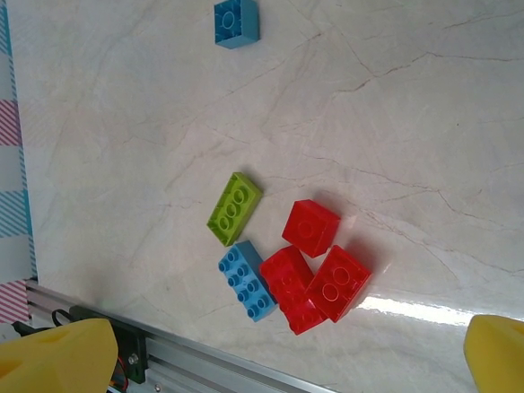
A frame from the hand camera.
Prompt: If the camera image were accidentally flipped horizontally twice, which side of the gripper would the lime brick at pixel <233, 207> be on, right or left?
a: left b: right
Response: a: left

Prompt: Sweeping right in the camera image, does the gripper travel toward or away from the lime brick at pixel <233, 207>?
a: away from b: toward
Response: a: away from

